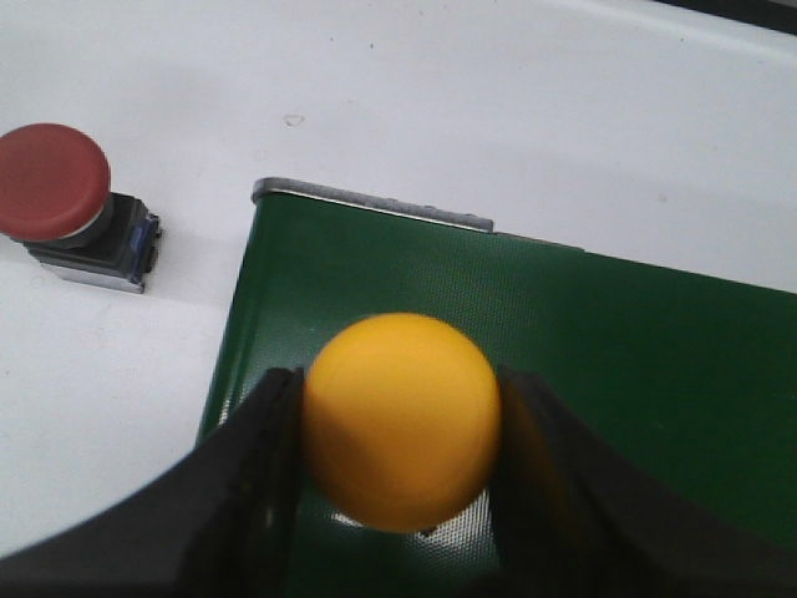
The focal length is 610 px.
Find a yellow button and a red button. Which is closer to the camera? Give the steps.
Yellow button: pixel (402, 408), depth ≈ 11.4 cm
Red button: pixel (54, 168), depth ≈ 18.7 cm
Comparison: 11.4 < 18.7
Closer: yellow button
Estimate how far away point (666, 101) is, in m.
0.32
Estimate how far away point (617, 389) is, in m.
0.20
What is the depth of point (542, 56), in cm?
31.5
